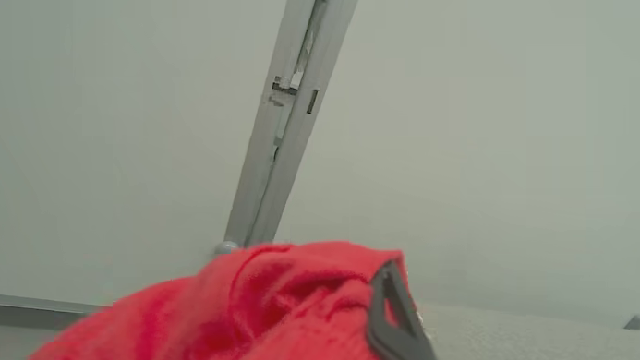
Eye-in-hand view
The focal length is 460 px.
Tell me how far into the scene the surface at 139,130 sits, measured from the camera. 0.64m
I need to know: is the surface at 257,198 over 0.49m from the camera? yes
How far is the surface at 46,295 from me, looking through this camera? 0.71m
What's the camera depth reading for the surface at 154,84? 0.62m
